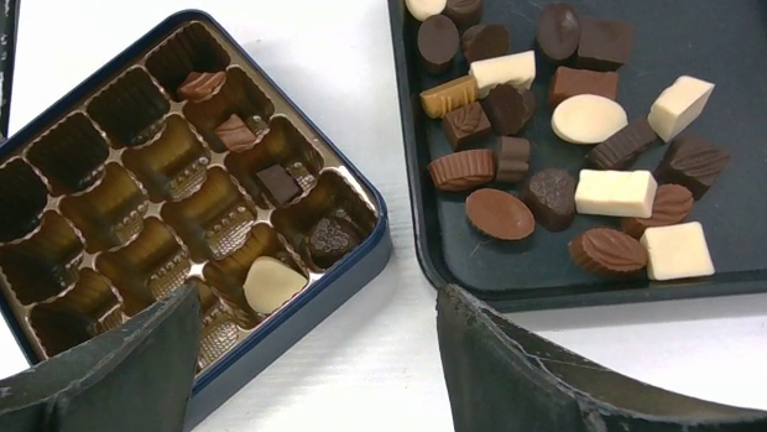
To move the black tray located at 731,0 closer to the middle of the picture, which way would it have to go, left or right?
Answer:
left
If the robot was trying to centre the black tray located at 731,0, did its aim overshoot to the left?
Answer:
yes
